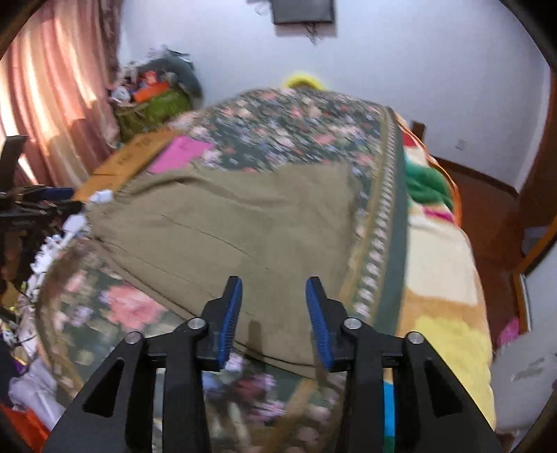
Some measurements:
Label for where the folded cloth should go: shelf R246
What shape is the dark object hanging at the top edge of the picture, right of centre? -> Roughly rectangular
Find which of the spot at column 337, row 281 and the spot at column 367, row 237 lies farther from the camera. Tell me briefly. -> I'd go with the spot at column 367, row 237.
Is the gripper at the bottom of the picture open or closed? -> The gripper is open.
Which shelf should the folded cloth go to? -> Shelf R246
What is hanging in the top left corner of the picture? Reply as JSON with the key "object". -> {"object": "curtain"}
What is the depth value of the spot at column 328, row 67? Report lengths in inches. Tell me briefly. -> Around 44.0 in.
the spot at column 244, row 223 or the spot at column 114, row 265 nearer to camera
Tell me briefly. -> Looks like the spot at column 114, row 265.
